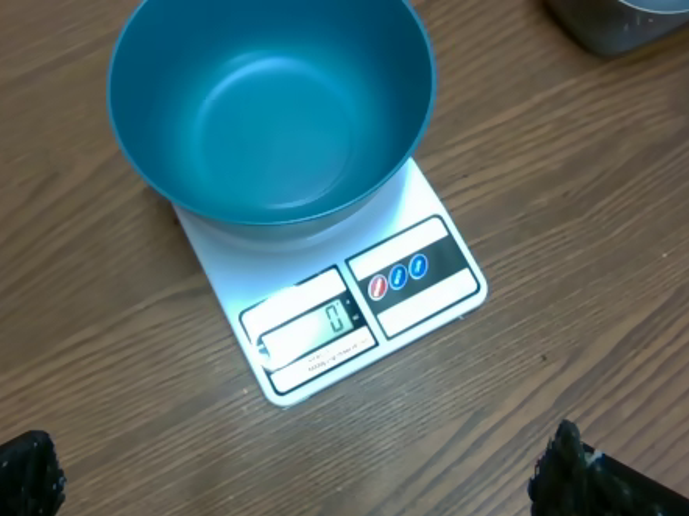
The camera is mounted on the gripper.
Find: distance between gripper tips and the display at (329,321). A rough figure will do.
Around 8 inches to the display at (329,321).
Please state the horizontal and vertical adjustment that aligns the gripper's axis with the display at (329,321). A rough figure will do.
It's 1 inch right and 3 inches down.
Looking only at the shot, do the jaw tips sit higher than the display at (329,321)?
No.
